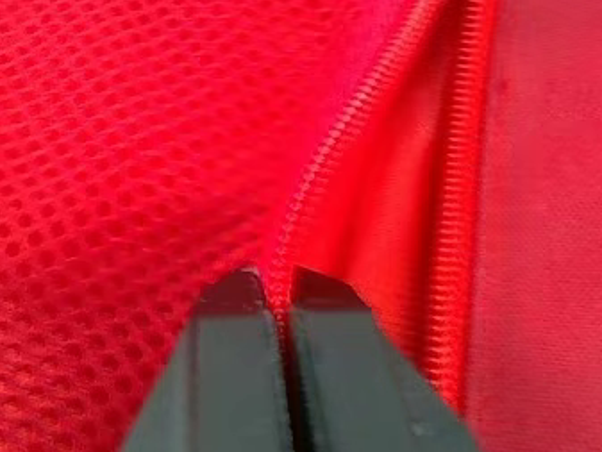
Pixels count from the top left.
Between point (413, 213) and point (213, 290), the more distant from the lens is point (413, 213).
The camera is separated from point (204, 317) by 3.0 in.
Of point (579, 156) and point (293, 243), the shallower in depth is point (293, 243).
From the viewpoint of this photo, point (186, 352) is 2.8 in away.
